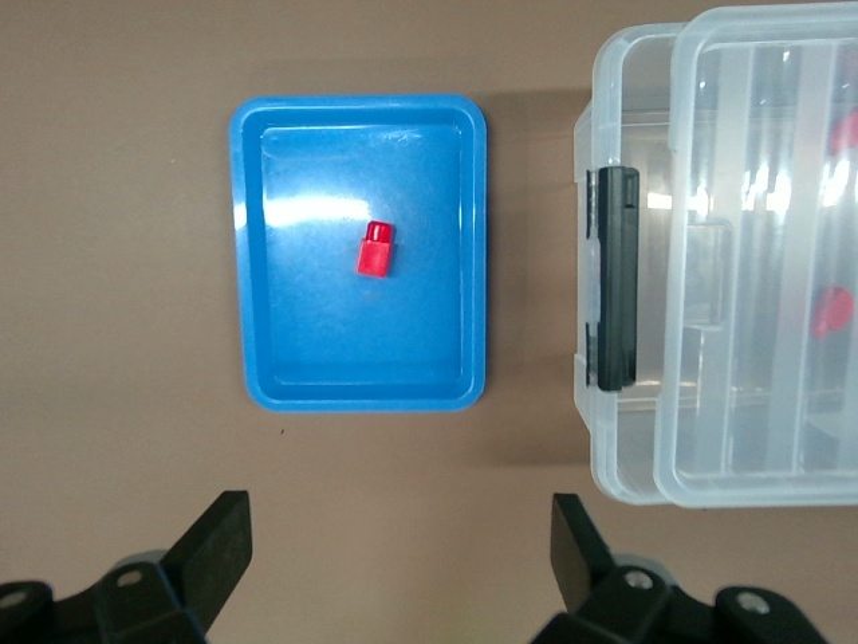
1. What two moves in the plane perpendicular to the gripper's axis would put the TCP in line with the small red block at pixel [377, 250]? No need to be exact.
left: 5 centimeters / up: 11 centimeters
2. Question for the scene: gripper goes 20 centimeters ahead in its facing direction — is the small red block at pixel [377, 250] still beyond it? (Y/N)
Y
